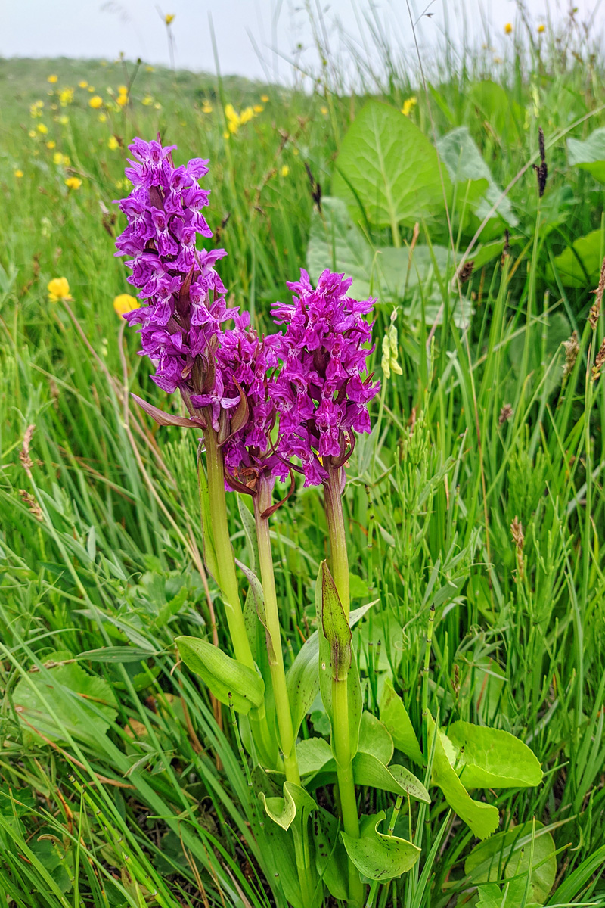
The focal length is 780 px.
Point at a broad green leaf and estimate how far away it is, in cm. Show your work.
Location: (309, 672)
Edge pixels: (294, 732), (374, 599)
Apparent size = √((374 − 294)² + (732 − 599)²) = 155 px
True size ≈ 5.9 cm
Depth = focal length × true size ÷ apparent size = 780 × 5.9 ÷ 155 = 29.7 cm
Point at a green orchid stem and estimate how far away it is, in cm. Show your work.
Location: (231, 586)
Edge pixels: (204, 431), (267, 763)
Apparent size = √((267 − 204)² + (763 − 431)²) = 338 px
True size ≈ 12.0 cm
Depth = focal length × true size ÷ apparent size = 780 × 12.0 ÷ 338 = 27.7 cm
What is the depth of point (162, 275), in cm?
25.2
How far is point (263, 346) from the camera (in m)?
0.270
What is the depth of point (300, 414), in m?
0.256
